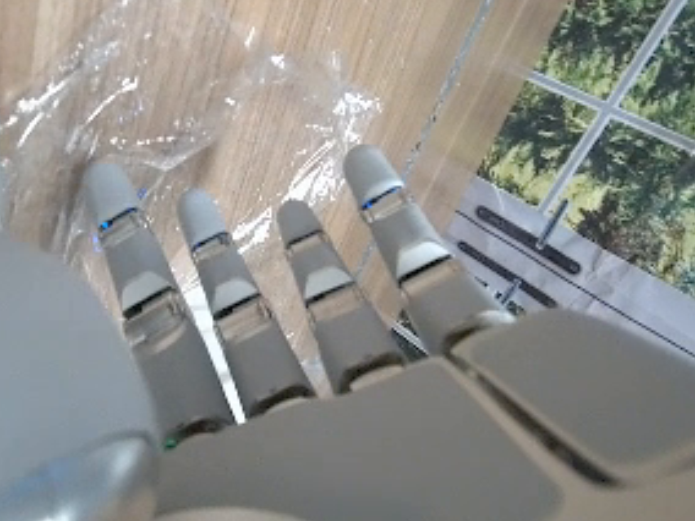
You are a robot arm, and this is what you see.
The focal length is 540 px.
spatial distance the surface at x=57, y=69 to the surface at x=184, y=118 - 0.060 m
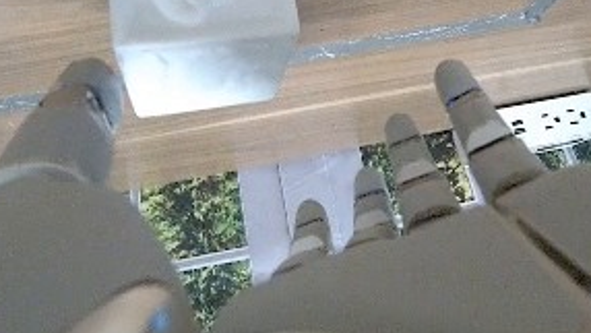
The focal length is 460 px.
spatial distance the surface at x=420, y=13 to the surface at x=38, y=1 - 0.190 m
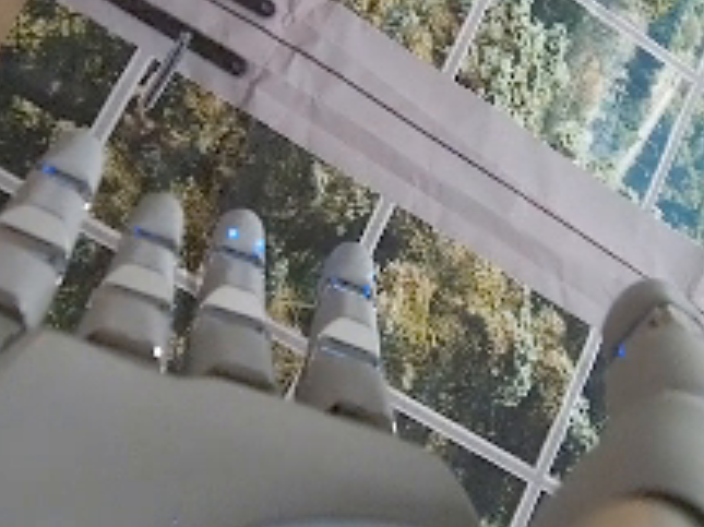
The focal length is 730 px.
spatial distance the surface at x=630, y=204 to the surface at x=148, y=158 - 0.376 m
